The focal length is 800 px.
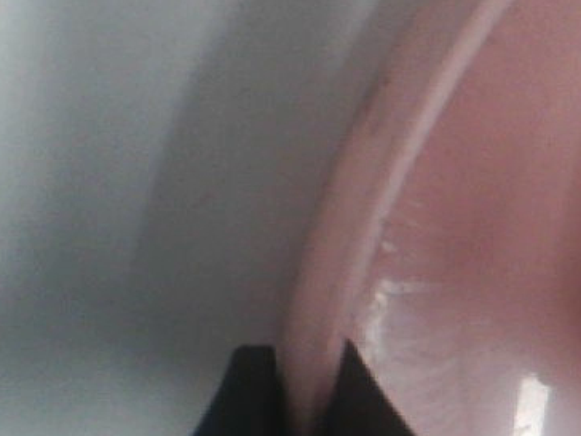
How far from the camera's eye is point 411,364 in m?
0.127

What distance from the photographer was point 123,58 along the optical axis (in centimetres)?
11.0

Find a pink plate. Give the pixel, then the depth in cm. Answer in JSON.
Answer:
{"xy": [564, 160], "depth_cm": 13.0}

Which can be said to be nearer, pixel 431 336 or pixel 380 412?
pixel 380 412

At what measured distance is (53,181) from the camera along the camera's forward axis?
0.111 m

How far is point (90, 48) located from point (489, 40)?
5.8 cm

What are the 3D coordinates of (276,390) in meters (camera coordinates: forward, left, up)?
(0.102, 0.002, -0.022)

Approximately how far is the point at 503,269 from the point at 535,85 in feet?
0.098

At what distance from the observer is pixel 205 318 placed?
130 mm

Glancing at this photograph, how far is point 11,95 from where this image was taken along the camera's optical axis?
0.345 ft

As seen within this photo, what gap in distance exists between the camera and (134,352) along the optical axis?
12.6cm

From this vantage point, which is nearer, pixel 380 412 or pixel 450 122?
pixel 380 412

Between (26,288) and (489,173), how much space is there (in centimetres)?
7.2

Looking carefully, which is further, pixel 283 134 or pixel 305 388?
pixel 283 134

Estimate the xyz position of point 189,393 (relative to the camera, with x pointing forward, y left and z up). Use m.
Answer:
(0.133, 0.017, -0.029)

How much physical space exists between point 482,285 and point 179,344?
0.050m

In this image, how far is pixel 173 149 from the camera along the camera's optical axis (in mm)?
118

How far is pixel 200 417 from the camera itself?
13.6cm
